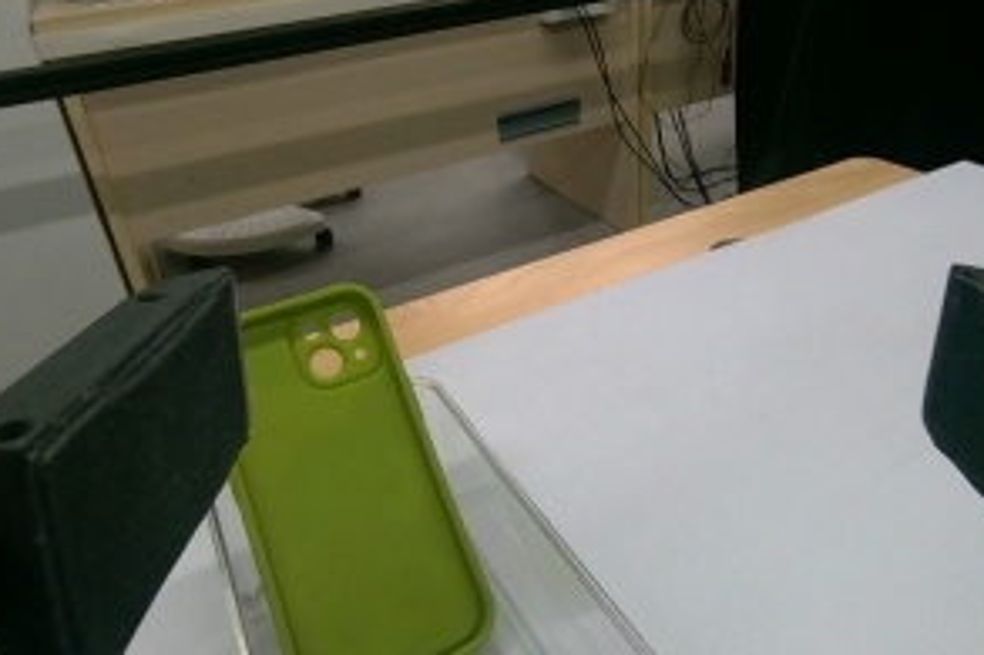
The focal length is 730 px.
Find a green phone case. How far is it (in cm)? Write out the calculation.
Location: (354, 488)
Endpoints: (246, 518), (435, 458)
Size in pixels = sqrt((435 - 246)**2 + (518 - 458)**2) = 198 px
Actual size ~ 7.4 cm
Depth = focal length * actual size / size in pixels = 730 * 7.4 / 198 = 27.3 cm
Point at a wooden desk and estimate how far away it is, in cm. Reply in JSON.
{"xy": [347, 102], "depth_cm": 146.2}
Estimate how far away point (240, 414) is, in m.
0.09
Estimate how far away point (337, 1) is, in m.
1.34
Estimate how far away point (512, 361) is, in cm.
44.6
